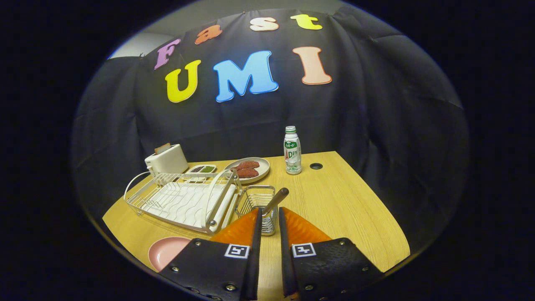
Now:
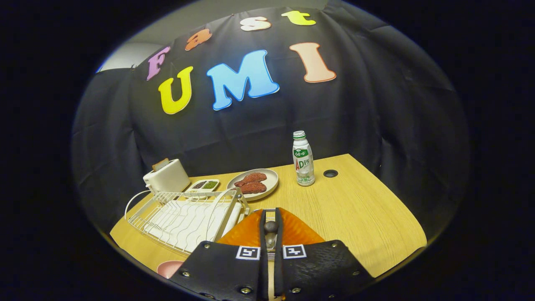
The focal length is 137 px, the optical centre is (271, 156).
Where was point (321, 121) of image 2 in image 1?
[313, 119]
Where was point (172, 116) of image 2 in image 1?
[176, 105]
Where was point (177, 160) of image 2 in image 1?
[178, 145]
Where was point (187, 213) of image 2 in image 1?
[186, 193]
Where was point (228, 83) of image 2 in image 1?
[232, 79]
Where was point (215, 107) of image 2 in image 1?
[218, 99]
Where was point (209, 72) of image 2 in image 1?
[215, 67]
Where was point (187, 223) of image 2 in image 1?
[184, 202]
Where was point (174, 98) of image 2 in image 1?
[180, 88]
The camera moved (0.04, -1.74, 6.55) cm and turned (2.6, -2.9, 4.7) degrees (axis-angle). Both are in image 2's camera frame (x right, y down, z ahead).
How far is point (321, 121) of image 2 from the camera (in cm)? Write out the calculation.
Same point in image 1: (313, 119)
Lens distortion: too large to triangulate
Depth by eye: about 54.4 cm
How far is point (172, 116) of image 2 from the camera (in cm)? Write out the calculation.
Same point in image 1: (176, 105)
Lens distortion: too large to triangulate
Depth by eye: about 59.6 cm
